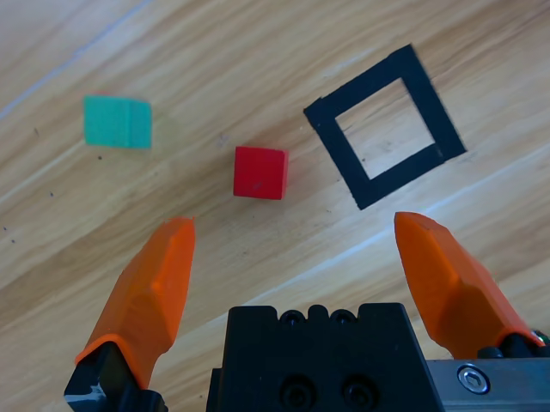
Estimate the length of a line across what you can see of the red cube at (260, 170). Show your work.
True size ~ 4.0 cm
Opposite edges: (258, 198), (262, 148)
Size in the image = sqrt((262 - 258)**2 + (198 - 148)**2) = 50 px
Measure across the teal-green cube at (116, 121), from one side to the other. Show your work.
True size ~ 4.0 cm
Opposite edges: (115, 147), (118, 97)
Size in the image = sqrt((118 - 115)**2 + (147 - 97)**2) = 50 px
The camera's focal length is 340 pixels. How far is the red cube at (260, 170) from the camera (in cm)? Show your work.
Depth = focal length * true size / size in the image = 340 * 4.0 / 50 = 27.2 cm
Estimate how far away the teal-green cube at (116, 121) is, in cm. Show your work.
Depth = focal length * true size / size in the image = 340 * 4.0 / 50 = 27.2 cm
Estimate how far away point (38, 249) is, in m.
0.352
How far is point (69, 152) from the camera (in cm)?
32.9
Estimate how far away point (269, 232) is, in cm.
31.9
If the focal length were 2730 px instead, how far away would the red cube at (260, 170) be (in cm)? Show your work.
Depth = focal length * true size / size in the image = 2730 * 4.0 / 50 = 218.4 cm
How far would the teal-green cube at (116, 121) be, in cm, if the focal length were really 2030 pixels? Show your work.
Depth = focal length * true size / size in the image = 2030 * 4.0 / 50 = 162.4 cm
